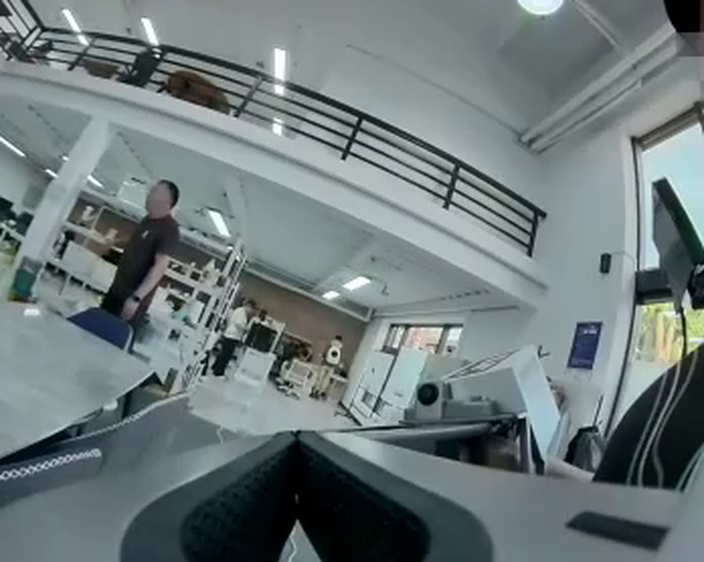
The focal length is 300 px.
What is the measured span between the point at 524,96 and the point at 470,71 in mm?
961

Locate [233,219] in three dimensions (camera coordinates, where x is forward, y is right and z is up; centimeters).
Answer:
(483.3, -196.6, 106.0)

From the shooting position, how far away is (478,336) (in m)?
4.476

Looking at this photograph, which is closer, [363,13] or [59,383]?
[59,383]

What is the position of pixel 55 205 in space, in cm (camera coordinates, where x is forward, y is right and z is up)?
(222.9, -303.1, 83.0)

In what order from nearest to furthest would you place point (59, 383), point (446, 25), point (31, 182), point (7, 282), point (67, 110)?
point (59, 383) < point (7, 282) < point (67, 110) < point (446, 25) < point (31, 182)

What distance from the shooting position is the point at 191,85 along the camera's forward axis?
10.553 feet

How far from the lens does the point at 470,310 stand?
4.866m

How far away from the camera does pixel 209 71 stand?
3.148 m

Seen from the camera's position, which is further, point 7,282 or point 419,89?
point 419,89

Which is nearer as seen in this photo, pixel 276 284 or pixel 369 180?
pixel 369 180

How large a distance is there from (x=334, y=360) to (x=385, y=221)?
12.592 ft

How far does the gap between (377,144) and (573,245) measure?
8.724 ft

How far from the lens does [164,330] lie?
111.65 inches

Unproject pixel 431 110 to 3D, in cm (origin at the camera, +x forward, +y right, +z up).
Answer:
(399.2, 117.0, 235.0)

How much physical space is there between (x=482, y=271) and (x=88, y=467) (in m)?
3.703

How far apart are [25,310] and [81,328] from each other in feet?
0.823

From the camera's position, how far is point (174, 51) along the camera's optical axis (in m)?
3.022

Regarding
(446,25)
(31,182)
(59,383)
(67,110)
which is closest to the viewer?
(59,383)

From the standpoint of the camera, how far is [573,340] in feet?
9.741

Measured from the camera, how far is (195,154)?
2.812 m

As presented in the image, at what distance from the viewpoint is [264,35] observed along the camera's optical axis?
4.665 metres

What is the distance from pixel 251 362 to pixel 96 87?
4.733 m
